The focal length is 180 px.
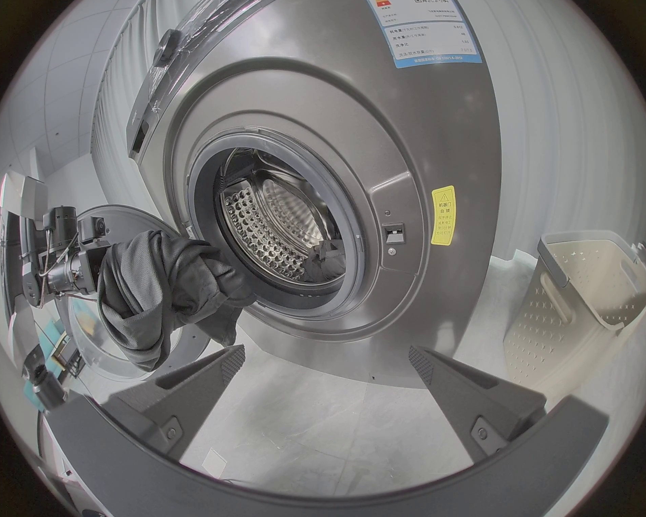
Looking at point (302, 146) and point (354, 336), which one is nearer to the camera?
point (302, 146)

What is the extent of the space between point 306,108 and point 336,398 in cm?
61.5

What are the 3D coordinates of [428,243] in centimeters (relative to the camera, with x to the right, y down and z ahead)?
(10.1, -1.4, 15.4)

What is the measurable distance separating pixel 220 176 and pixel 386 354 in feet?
1.465

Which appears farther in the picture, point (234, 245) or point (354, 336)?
point (234, 245)

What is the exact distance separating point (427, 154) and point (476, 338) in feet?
1.851

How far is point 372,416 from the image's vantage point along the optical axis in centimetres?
35.5

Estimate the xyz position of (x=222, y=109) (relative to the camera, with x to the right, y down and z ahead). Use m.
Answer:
(-0.114, -0.169, 0.145)

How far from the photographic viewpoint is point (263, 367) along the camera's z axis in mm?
576

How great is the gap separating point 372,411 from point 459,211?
0.507 metres

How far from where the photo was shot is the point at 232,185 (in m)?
0.486

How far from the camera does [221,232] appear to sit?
13.82 inches

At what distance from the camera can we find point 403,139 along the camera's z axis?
11.2cm

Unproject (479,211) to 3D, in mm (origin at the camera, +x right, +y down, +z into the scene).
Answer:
(132, -39, 116)

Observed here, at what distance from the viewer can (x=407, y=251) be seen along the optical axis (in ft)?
0.560

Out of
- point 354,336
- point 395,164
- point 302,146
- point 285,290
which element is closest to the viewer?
point 395,164

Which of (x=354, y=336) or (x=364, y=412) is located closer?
(x=354, y=336)

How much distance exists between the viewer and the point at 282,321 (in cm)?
37.9

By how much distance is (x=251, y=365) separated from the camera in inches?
23.47

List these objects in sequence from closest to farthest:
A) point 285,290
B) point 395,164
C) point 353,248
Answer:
point 395,164
point 353,248
point 285,290

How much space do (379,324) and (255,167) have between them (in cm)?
53.8

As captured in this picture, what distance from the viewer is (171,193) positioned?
0.873ft

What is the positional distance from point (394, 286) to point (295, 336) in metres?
0.276
